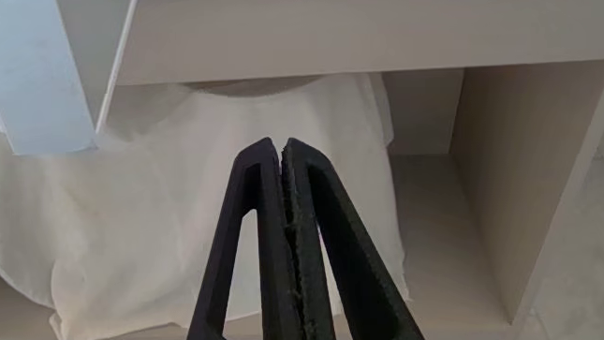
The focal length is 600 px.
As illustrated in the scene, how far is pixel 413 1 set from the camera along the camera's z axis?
1.602 feet

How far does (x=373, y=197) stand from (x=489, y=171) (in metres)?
0.19

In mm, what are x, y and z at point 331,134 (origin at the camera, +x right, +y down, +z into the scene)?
(31, -40, 699)

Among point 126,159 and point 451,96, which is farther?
point 451,96

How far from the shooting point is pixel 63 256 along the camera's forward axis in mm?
765

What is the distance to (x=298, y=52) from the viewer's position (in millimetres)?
514

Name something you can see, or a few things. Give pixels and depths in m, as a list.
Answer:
- white cloth [153,210]: 0.732 m

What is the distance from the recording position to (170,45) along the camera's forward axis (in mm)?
498

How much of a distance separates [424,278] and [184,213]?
1.141ft

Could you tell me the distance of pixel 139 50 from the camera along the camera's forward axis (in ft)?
1.64

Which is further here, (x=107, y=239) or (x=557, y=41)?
(x=107, y=239)

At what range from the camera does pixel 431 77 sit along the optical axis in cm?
95.7

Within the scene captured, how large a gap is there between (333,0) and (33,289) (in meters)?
0.57

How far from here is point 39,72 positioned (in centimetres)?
22.8

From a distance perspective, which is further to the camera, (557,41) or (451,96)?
(451,96)

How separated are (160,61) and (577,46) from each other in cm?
34.5

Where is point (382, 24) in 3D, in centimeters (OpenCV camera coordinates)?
(6.2, -11.5, 50.1)

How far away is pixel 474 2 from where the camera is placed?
0.49 m
